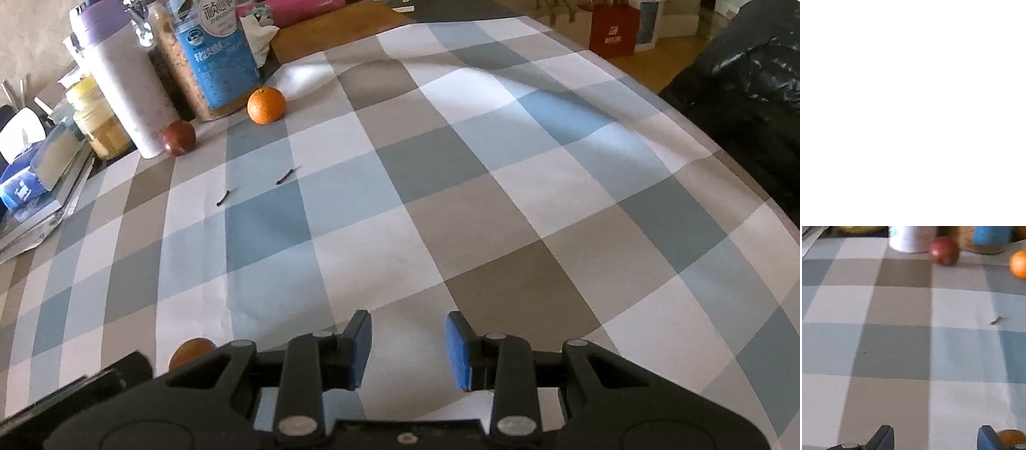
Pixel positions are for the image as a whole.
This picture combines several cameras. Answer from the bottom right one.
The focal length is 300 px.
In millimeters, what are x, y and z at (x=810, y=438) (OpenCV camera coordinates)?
(-74, 70, 197)

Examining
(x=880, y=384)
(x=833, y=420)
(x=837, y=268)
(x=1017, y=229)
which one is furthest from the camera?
(x=1017, y=229)

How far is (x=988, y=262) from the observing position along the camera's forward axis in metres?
0.377

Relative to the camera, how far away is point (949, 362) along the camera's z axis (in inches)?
9.88

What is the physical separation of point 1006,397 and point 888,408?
0.300ft

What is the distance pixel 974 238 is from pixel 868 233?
15.9 cm

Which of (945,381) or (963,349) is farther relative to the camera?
(963,349)

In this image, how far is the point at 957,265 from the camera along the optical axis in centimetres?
36.8

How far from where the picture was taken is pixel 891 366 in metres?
0.247

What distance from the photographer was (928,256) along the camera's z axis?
0.383m

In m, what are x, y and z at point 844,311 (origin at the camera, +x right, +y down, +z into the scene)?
(-0.070, -0.027, 0.299)

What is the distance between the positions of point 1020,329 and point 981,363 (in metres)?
0.065

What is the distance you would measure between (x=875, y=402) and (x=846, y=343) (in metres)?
0.070

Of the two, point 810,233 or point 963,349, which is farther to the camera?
point 810,233

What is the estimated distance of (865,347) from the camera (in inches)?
10.34

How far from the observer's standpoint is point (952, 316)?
0.295 metres

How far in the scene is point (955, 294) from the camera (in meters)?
0.323
